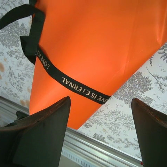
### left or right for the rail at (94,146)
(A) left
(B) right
(A)

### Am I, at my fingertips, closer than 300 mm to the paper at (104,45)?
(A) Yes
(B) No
(A)

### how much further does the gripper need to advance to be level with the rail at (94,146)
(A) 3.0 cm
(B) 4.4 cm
(B)

